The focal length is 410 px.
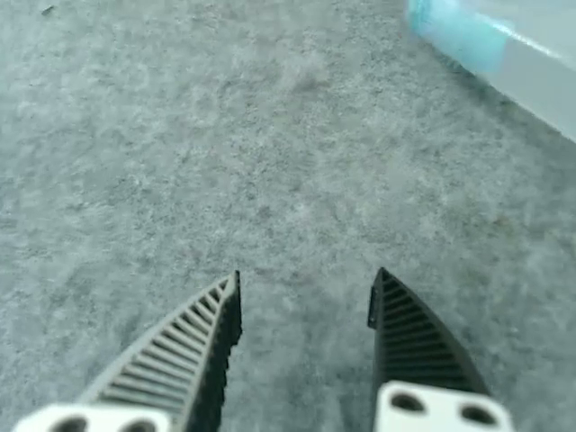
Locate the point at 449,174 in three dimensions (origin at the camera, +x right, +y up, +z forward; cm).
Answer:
(8.0, 2.2, 20.1)

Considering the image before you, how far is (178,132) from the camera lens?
217 millimetres

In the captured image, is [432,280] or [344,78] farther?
[344,78]

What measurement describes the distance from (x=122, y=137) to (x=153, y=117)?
20 mm

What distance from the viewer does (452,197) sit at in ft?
0.64

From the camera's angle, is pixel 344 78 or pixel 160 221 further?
pixel 344 78

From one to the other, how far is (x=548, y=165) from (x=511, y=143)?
0.79 inches

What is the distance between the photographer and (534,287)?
0.565 feet

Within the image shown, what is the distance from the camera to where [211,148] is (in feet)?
0.69

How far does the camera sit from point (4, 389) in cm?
15.8

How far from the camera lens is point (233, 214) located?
193 mm

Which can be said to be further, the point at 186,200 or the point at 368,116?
the point at 368,116

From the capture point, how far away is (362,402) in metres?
0.15

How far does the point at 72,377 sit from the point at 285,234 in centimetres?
10.4

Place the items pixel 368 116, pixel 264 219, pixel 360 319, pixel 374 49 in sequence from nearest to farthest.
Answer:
pixel 360 319, pixel 264 219, pixel 368 116, pixel 374 49

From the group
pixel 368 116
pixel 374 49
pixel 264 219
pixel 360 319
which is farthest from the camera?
pixel 374 49

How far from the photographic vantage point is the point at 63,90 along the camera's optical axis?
234 mm

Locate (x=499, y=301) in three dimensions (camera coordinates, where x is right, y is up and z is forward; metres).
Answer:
(0.088, -0.035, 0.170)

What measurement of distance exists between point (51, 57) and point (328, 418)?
0.830 ft

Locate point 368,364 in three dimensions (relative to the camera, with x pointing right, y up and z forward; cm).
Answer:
(3.2, -5.7, 16.0)

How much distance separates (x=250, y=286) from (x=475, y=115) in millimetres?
151

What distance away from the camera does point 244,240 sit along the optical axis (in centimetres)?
18.6

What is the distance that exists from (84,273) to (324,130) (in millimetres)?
135
